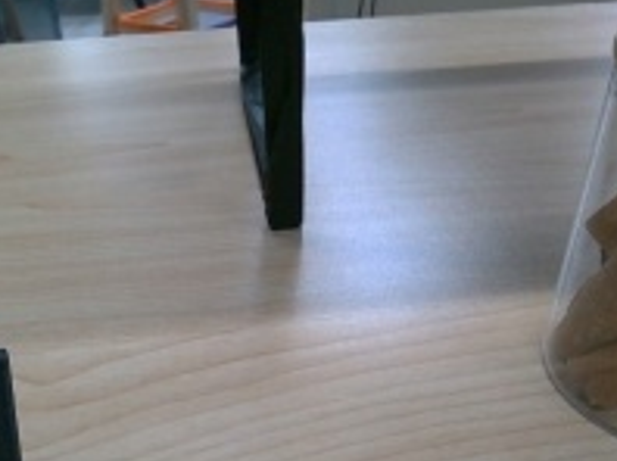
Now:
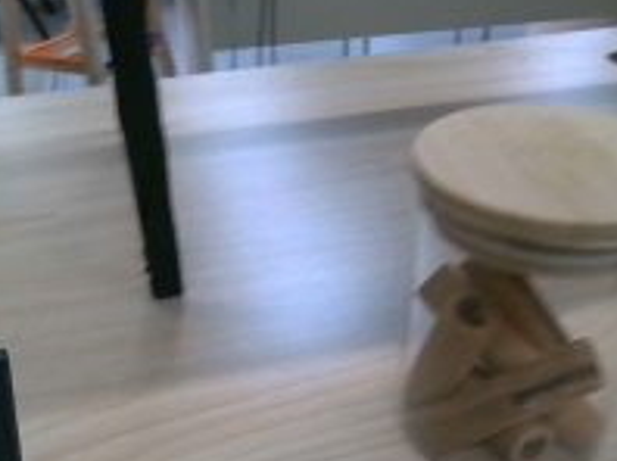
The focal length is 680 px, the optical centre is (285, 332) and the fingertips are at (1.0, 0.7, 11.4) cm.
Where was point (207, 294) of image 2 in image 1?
[325, 228]
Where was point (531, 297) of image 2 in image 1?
out of view
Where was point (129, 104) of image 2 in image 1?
[263, 10]
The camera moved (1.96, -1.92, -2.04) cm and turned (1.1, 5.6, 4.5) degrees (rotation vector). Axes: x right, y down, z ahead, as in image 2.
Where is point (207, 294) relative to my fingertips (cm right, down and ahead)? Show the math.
Match in image 1: (325, 228)
Lens distortion: small
Corrected for the turn = (325, 228) rotated by (-1.1, -5.6, -4.5) degrees = (251, 241)
Disparity in y = 241 - 294 = -53 px
Pixels from centre = 241 - 332 = -91 px
Depth = (focal length × move down - pixels from centre × move ahead) / disparity = (680 × (-1.92) - (-91) × (-2.04)) / (-53) = (-1305.6 - 185.64) / (-53) = -1491.24 / (-53) = 28.1 cm
Right of the camera = (x - centre x) × depth / focal length = (207 - 285) × 28.1 / 680 = -3.2 cm
Down from the camera = (y - centre y) × depth / focal length = (294 - 332) × 28.1 / 680 = -1.6 cm
From the fingertips = (right, down, depth) - fingertips = (-3.2, -1.6, 28.1) - (1.0, 0.7, 11.4) = (-4.2, -2.3, 16.7) cm
Between the fingers? no
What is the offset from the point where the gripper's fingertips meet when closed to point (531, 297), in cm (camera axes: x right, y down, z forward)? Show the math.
Match in image 1: out of view, so can't triangulate
Depth ≈ 16.2 cm
Right of the camera = (x - centre x) × depth / focal length = (531 - 285) × 16.2 / 680 = 5.9 cm
Down from the camera = (y - centre y) × depth / focal length = (297 - 332) × 16.2 / 680 = -0.8 cm
From the fingertips = (right, down, depth) - fingertips = (5.9, -0.8, 16.2) - (1.0, 0.7, 11.4) = (4.9, -1.5, 4.8) cm
Between the fingers? no
